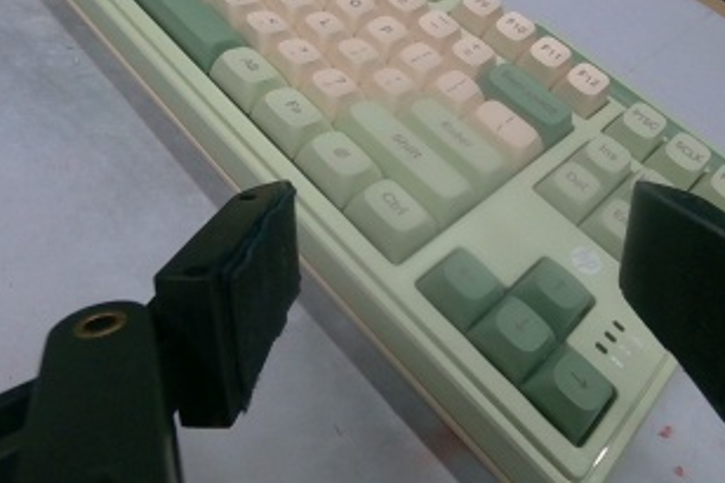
At a 0.4 inches opening, is the Ctrl key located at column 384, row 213 too wide for the gripper fingers? yes
To bring the green spacebar to the Ctrl key, is the motion to the right or to the left in the image? right
Which side of the image would the keyboard located at column 354, row 76 move toward on its way to the green spacebar, the left or the right? left
Which direction on screen, down or up, brings the Ctrl key to the keyboard located at column 354, row 76? up
To head to the Ctrl key, should the green spacebar move down or up in the image? down
